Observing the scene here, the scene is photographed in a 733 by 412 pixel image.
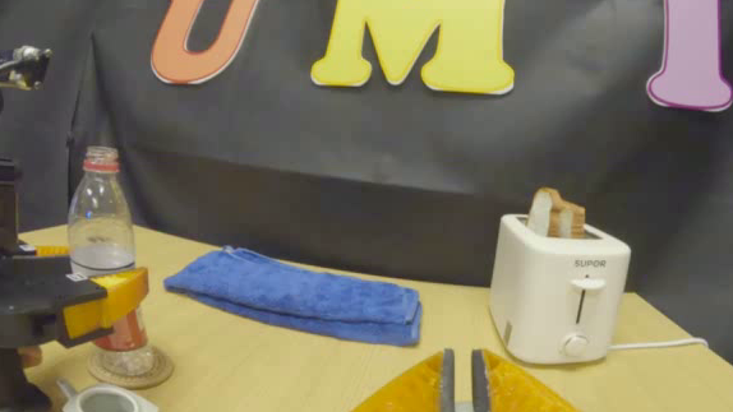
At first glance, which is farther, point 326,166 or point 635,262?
point 326,166

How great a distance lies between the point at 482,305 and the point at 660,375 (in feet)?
0.94

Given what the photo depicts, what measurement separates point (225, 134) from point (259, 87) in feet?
0.39

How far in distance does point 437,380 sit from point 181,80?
0.86 m

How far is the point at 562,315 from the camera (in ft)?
1.22

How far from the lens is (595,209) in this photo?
0.54 m

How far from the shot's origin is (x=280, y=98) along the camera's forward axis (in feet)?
2.32

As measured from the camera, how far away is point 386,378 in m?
0.39

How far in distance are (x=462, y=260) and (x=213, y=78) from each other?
0.61 metres

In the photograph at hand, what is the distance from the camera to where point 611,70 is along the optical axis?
1.583 feet

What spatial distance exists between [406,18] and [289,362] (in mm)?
598

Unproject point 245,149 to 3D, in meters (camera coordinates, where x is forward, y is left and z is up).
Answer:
(0.727, 0.224, 0.109)

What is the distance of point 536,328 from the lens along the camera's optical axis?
1.266 feet

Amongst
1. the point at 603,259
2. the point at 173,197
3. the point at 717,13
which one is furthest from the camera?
the point at 173,197

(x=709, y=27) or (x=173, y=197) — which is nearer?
(x=709, y=27)

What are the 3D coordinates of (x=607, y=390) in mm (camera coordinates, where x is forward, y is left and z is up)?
(322, -222, -220)

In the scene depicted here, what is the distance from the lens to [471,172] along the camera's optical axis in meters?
0.60

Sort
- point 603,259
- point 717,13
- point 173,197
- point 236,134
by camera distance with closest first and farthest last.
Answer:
point 603,259 → point 717,13 → point 236,134 → point 173,197

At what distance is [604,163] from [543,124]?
11.3 cm

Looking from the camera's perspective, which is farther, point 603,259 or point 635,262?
point 635,262

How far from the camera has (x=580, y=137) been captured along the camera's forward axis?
524mm

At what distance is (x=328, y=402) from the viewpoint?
34.1 centimetres

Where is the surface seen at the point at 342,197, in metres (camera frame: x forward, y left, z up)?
(0.673, 0.039, 0.016)
